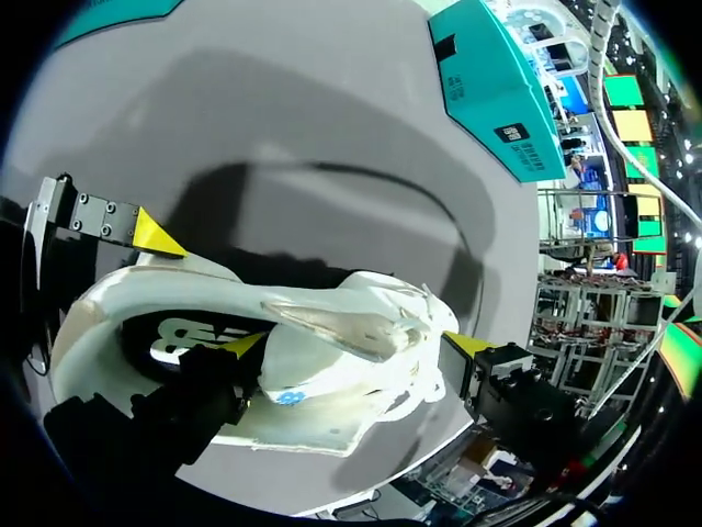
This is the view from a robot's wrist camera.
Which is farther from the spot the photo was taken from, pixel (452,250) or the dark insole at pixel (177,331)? Pixel (452,250)
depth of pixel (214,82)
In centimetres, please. 13 cm
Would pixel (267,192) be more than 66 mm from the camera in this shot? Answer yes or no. Yes
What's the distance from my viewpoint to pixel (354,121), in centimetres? 20 cm
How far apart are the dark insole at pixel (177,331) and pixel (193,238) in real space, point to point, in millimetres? 66 mm
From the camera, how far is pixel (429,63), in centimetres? 27 cm
